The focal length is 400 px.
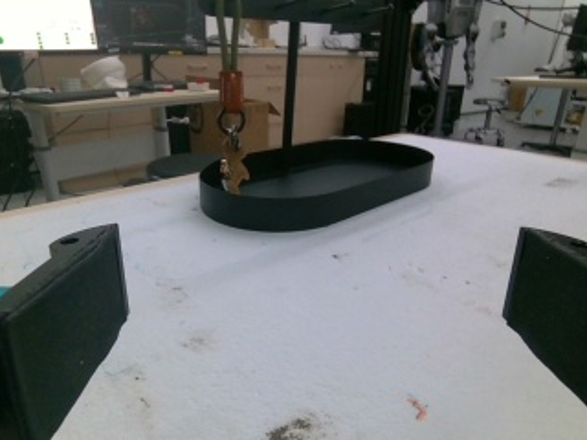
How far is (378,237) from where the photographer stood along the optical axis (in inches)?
12.88

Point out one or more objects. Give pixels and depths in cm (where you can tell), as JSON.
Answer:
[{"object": "black oval tray", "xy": [400, 169]}, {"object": "small brown charm", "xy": [232, 169], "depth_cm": 36.3}]

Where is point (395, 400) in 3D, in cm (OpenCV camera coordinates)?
(4.3, 7.7, 17.1)

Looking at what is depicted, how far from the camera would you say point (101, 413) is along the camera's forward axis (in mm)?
159

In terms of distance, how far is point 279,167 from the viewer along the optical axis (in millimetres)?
488

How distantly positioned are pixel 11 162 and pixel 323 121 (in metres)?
2.085

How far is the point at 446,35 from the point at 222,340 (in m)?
3.700

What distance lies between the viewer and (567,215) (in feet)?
1.262

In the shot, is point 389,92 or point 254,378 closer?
point 254,378

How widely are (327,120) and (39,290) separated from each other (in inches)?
122.97

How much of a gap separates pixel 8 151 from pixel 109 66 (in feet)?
3.609

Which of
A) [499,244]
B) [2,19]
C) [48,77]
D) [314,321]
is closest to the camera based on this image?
[314,321]

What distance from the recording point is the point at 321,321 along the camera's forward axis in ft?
0.726

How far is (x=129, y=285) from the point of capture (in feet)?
0.817

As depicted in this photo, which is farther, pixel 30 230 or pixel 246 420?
pixel 30 230

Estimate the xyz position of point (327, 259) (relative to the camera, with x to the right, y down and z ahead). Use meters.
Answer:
(0.024, 0.028, 0.289)

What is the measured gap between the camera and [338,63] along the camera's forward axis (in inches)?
116.96

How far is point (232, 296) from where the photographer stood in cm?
24.2
